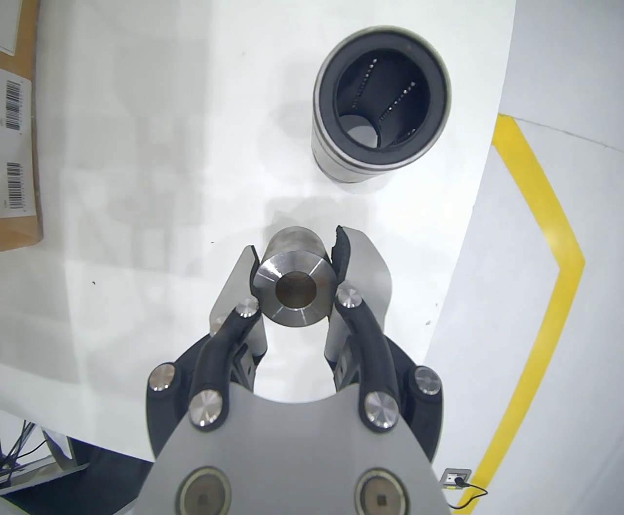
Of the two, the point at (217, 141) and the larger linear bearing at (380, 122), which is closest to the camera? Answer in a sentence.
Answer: Pretty sure it's the larger linear bearing at (380, 122).
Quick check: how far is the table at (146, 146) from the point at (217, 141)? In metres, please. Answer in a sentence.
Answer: I'd say 0.052 m.
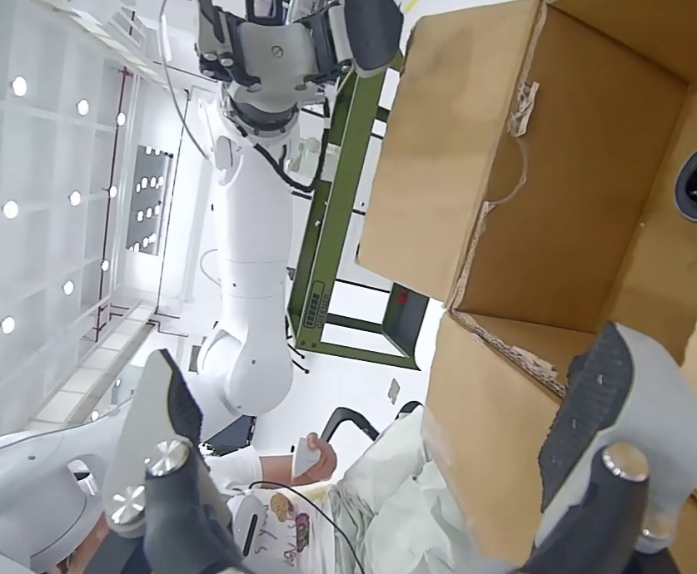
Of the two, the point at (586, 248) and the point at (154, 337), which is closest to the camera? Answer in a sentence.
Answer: Pretty sure it's the point at (586, 248).
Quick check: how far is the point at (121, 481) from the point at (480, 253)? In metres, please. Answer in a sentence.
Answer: I'd say 0.267 m.
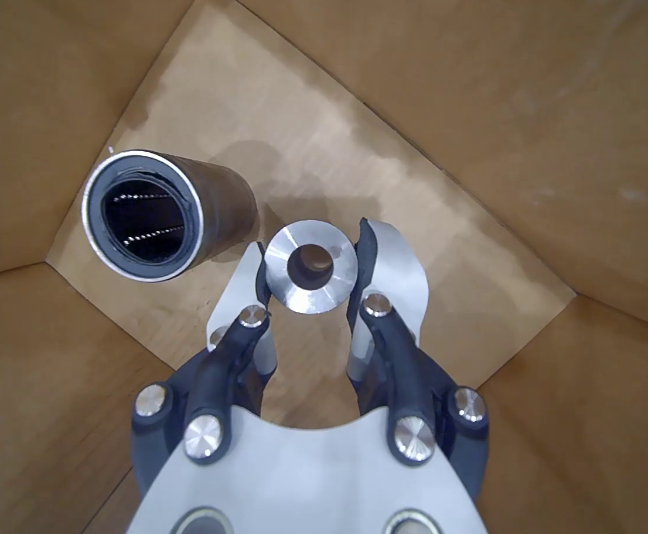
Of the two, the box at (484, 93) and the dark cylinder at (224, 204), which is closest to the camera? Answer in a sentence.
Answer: Pretty sure it's the box.
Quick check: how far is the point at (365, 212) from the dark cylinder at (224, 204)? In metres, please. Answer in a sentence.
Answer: I'd say 0.081 m.
